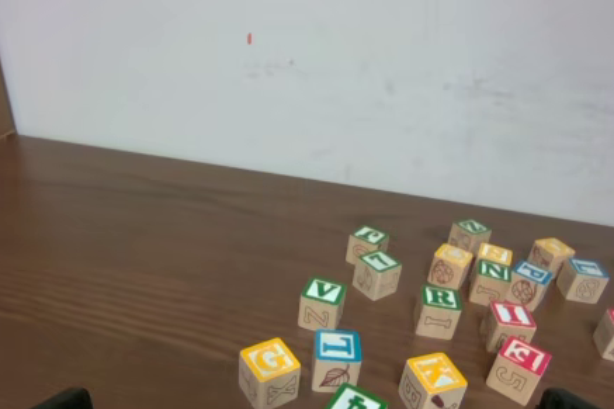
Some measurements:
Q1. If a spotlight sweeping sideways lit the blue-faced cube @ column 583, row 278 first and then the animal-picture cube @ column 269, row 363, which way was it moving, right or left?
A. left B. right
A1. A

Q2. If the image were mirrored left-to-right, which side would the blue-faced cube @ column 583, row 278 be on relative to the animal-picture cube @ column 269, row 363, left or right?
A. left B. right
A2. A

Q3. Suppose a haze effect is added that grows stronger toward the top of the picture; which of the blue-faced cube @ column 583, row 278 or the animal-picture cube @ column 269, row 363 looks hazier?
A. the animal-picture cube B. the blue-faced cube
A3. B

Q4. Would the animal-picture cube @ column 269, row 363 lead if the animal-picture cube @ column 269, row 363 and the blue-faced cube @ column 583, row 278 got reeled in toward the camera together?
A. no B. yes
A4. B

